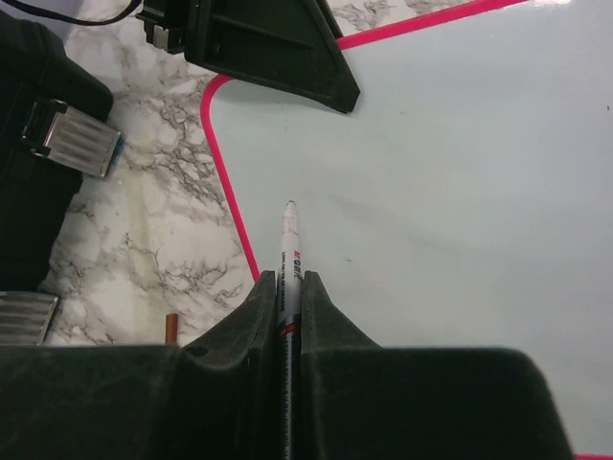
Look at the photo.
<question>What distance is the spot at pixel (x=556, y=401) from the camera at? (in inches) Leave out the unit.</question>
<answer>9.6</answer>
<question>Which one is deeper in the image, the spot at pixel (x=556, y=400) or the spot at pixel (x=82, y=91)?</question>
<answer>spot at pixel (x=82, y=91)</answer>
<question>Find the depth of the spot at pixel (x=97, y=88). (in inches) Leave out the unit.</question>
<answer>18.5</answer>
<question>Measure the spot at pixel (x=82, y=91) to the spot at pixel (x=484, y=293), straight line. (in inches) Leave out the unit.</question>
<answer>18.9</answer>
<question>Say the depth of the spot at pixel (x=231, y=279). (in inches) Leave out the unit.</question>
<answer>15.6</answer>
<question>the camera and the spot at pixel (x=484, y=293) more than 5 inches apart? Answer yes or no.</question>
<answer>Yes</answer>
